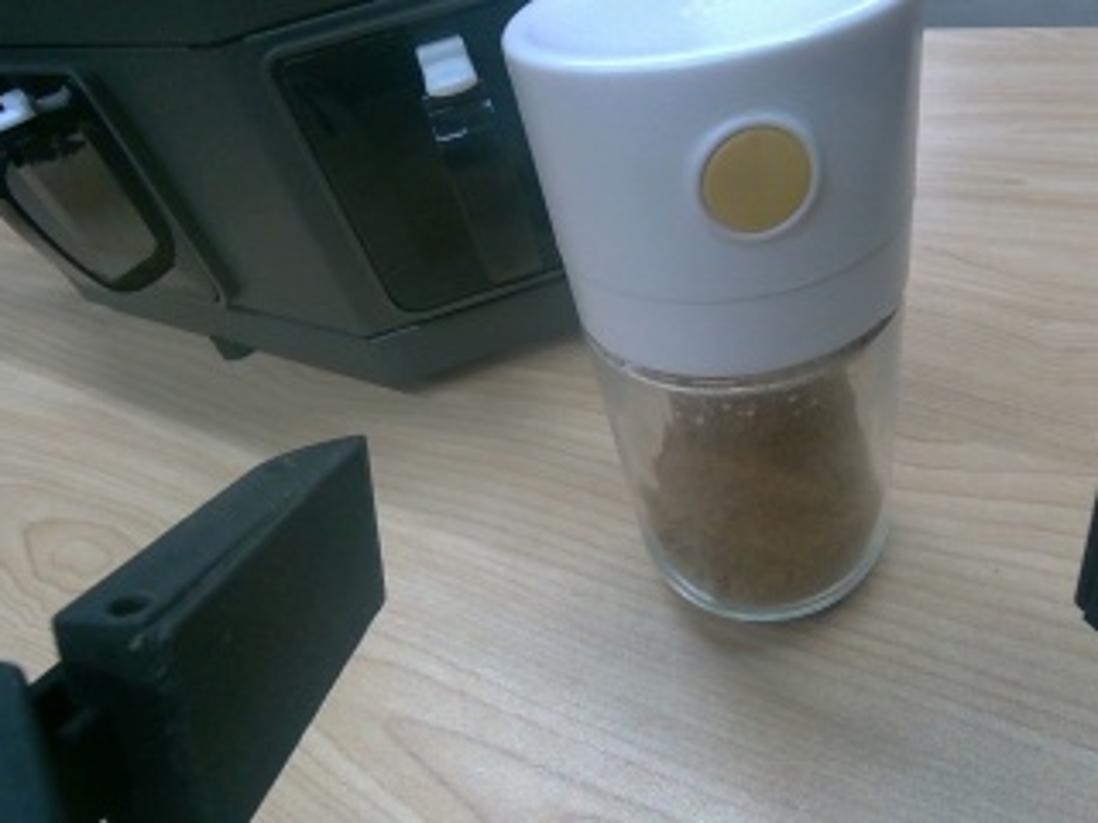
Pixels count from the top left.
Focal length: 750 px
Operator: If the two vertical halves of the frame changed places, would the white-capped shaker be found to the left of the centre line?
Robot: Yes.
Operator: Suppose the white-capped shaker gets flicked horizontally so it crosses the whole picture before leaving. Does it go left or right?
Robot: Left.
